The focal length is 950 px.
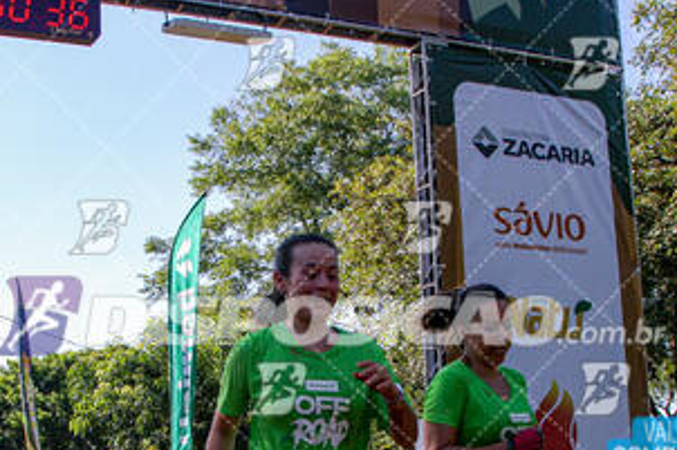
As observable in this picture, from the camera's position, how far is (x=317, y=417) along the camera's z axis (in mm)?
3403

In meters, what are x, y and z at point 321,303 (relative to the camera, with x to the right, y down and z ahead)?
(-0.06, 0.29, 3.46)

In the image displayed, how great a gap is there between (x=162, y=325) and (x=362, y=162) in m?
8.18

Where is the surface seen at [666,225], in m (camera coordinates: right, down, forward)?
(5.76, 0.01, 16.95)

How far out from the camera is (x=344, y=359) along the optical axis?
11.5 feet

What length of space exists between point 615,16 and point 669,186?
998 centimetres

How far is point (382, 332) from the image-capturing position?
62.4 ft

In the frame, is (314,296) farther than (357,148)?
No

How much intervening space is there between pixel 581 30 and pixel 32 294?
33.4 ft

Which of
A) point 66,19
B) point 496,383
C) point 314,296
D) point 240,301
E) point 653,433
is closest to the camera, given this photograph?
point 314,296

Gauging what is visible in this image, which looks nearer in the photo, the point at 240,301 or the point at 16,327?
the point at 16,327

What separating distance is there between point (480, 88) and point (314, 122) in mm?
21958

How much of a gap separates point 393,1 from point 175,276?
10.0ft

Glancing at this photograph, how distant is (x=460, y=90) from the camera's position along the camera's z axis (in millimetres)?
6985

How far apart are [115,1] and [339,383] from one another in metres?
3.91

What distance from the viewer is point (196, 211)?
27.6 feet

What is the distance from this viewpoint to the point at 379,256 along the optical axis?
19.7 m

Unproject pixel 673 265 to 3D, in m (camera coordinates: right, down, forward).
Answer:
(6.22, 0.76, 17.91)

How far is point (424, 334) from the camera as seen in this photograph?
620 cm

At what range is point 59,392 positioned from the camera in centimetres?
5266

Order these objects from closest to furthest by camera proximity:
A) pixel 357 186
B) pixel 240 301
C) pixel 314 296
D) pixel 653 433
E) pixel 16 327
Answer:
pixel 314 296 < pixel 653 433 < pixel 16 327 < pixel 357 186 < pixel 240 301

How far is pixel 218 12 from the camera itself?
6.63 meters
